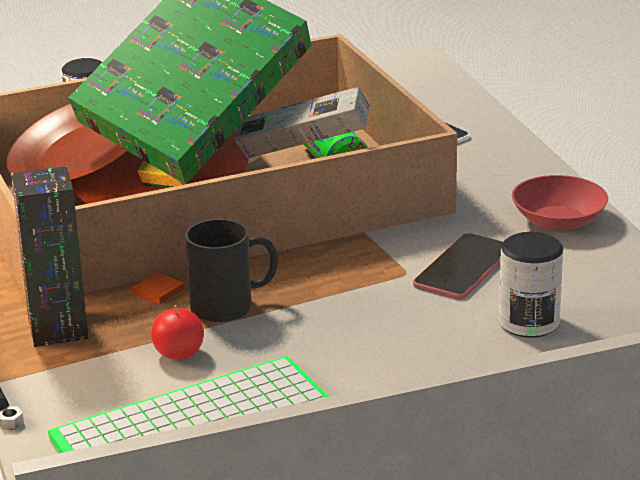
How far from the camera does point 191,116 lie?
2.278 meters

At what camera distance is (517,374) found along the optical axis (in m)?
1.779

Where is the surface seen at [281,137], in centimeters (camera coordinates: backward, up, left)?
(-233.2, 13.9, 5.2)

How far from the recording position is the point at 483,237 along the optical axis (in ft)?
7.519

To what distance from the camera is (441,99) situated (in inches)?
106.81

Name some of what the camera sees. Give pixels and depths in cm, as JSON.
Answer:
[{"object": "box", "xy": [189, 79], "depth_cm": 231.2}]

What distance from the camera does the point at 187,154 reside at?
2.253m

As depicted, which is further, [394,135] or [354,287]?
[394,135]

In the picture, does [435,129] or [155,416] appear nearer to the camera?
[155,416]

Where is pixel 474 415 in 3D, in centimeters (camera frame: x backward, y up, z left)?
(-178.5, -18.2, -16.0)

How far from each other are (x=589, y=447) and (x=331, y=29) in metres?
3.029

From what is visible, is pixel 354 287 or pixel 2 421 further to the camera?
pixel 354 287

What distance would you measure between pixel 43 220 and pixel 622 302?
72.1cm

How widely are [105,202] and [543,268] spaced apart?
552 millimetres

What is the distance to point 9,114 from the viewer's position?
2479 millimetres

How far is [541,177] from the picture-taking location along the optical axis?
2.382 meters

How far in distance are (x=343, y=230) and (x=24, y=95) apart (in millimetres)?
522

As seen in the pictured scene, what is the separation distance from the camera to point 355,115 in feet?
7.490
